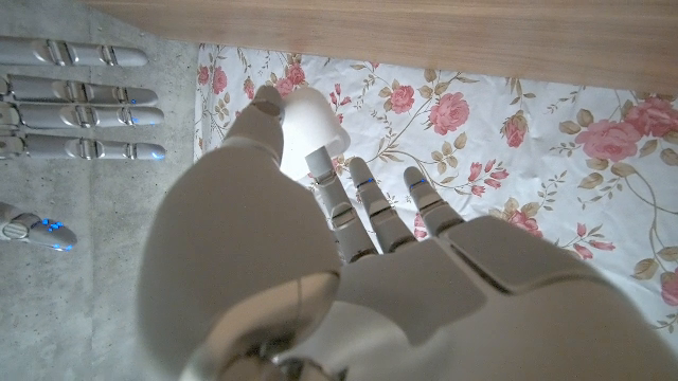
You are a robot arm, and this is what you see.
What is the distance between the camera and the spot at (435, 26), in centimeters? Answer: roughly 27.9 cm
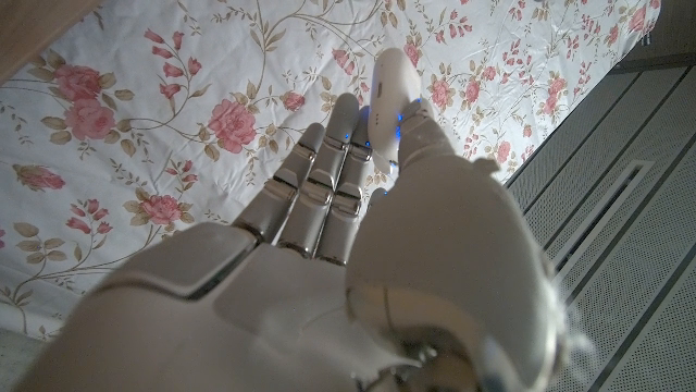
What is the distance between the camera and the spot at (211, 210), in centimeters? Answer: roughly 48.3 cm
